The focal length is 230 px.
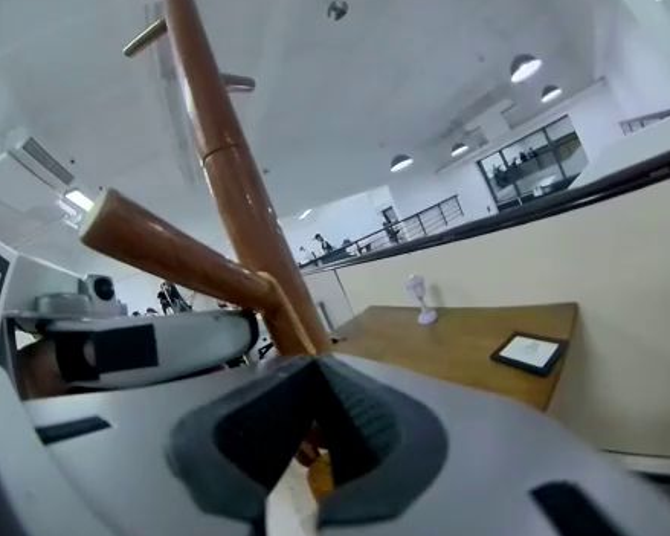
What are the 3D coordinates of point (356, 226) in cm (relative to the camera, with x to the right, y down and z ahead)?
(54.0, -101.7, 565.0)

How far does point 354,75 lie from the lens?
2.862 meters

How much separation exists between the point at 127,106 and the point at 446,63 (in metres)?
4.959

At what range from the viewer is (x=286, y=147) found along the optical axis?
14.058ft

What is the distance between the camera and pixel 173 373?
0.085 meters

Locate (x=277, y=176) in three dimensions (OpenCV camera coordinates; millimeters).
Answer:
(-1193, -1880, 4390)

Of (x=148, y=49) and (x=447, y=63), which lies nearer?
(x=148, y=49)

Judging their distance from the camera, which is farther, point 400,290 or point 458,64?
point 458,64

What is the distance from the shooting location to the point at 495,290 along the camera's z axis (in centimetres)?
71.4

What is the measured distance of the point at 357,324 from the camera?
1.222 meters

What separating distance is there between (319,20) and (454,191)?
17.956ft

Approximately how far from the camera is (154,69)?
129.4 cm

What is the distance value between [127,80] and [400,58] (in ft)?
12.362

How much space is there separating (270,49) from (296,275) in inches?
126.41

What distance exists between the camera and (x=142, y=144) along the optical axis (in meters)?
2.238

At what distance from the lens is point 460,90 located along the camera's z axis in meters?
3.895

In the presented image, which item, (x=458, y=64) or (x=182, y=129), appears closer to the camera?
(x=182, y=129)

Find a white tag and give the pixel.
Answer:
(287, 530)
